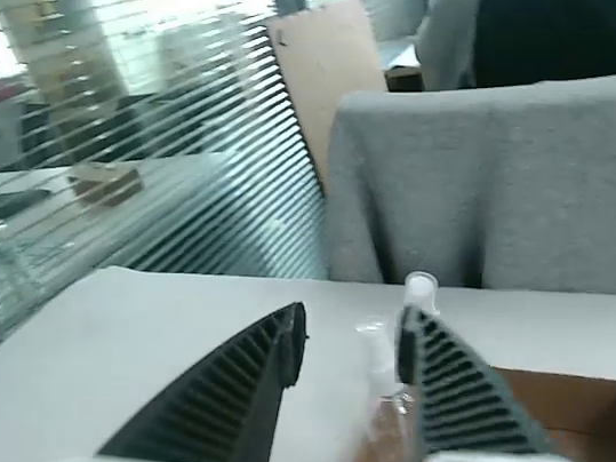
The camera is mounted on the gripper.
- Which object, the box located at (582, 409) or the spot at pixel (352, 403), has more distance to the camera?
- the spot at pixel (352, 403)
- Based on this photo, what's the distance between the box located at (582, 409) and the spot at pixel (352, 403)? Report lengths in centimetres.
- 17.7 centimetres
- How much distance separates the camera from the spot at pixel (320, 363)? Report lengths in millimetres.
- 491 millimetres
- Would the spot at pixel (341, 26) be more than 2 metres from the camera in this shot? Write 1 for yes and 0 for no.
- 0
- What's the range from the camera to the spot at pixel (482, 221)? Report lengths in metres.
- 0.502 metres
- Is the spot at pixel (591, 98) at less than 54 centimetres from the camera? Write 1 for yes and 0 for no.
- 1
